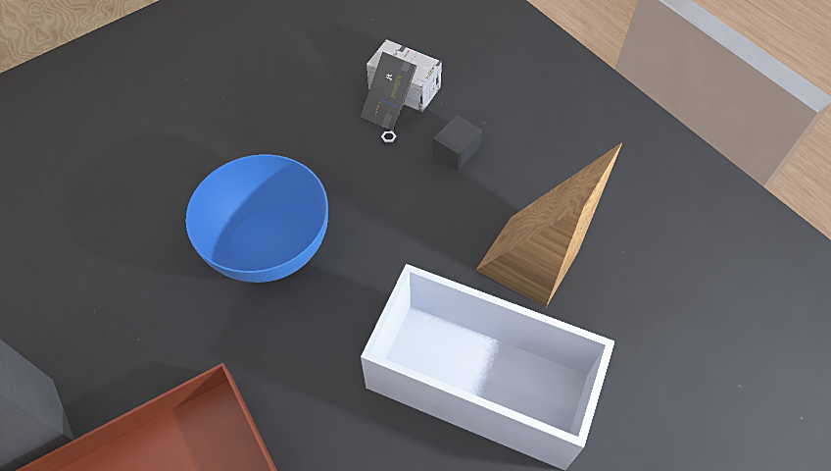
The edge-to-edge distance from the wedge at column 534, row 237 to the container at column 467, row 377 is 2.0 inches.
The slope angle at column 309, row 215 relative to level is 52 deg.
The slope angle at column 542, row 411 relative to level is 0 deg.
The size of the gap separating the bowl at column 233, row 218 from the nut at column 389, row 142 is 4.8 inches.
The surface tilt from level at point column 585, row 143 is 0 deg.
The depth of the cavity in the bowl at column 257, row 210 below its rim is 2.5 inches.
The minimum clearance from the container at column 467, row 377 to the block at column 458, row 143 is 7.1 inches.
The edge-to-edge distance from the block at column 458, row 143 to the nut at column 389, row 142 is 1.9 inches.
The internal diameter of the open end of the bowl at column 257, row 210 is 5.5 inches.
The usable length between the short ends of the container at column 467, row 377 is 7.4 inches.
